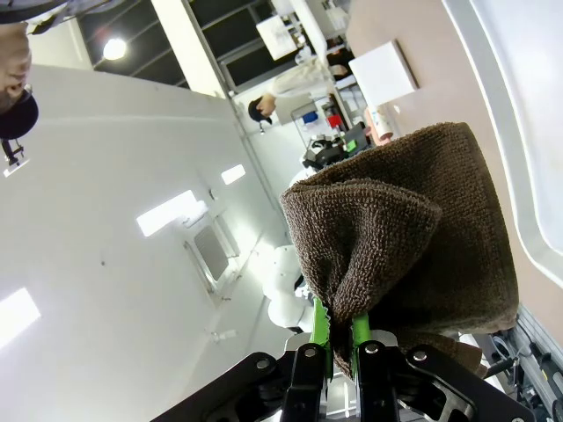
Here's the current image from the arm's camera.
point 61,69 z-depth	190 centimetres
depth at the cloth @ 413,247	12 centimetres
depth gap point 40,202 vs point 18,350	45 centimetres
